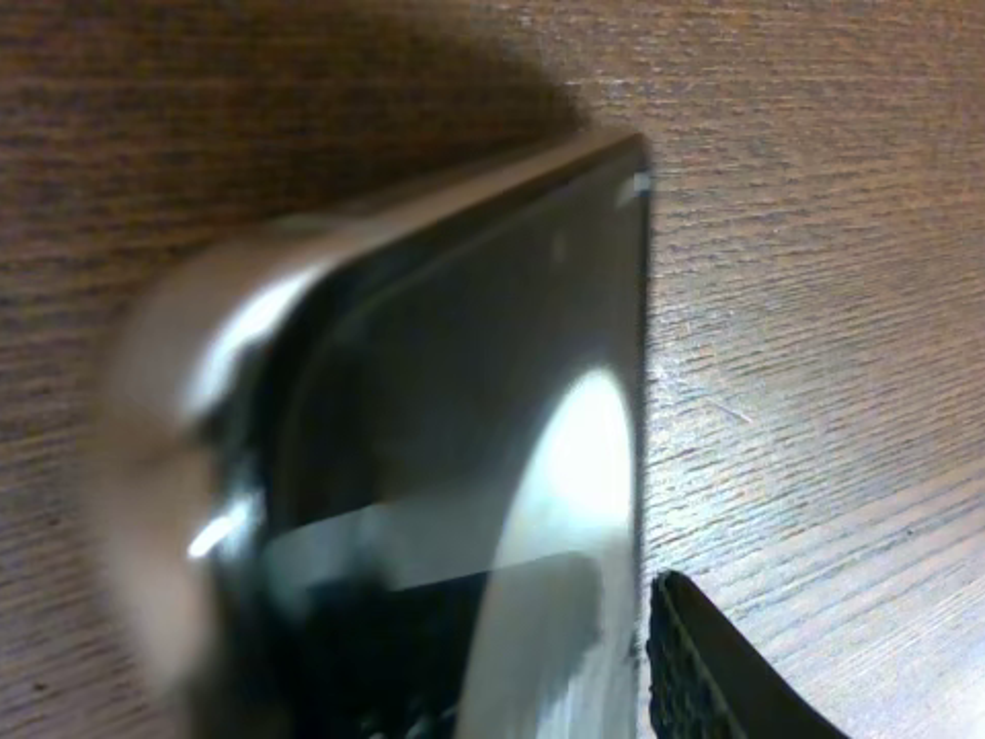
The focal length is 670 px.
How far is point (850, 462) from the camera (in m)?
0.140
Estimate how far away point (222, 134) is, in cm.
6.4
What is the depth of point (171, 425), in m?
0.066
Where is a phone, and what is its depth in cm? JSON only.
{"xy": [366, 471], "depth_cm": 7.2}
